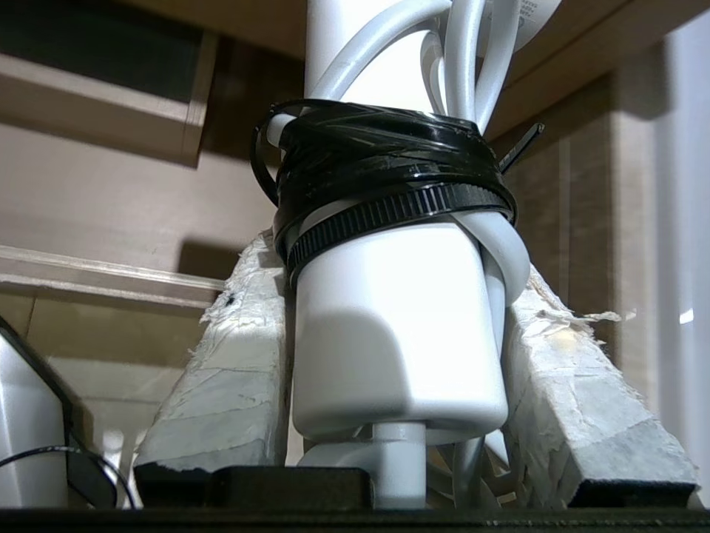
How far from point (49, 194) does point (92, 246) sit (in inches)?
2.92

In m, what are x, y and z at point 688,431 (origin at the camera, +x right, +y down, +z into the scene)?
(0.303, 0.150, 0.427)

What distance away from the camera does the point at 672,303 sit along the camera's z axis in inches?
17.84

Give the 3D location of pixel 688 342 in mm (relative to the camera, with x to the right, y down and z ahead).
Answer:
(316, 72, 448)

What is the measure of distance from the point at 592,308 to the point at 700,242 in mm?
127

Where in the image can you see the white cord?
(464, 67)

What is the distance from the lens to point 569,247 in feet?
1.67

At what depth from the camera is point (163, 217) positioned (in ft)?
1.89

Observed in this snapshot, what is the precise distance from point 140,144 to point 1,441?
14.43 inches

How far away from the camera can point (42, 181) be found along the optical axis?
529 millimetres

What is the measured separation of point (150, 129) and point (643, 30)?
1.631 ft

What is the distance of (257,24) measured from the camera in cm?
43.8

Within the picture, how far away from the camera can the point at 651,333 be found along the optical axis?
44.8 cm

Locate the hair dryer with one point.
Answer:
[390, 326]

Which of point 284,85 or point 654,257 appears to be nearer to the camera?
point 654,257

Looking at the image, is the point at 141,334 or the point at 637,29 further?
the point at 141,334

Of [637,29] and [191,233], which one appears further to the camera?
[191,233]

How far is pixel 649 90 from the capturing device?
1.563ft

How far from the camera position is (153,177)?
57.8 centimetres
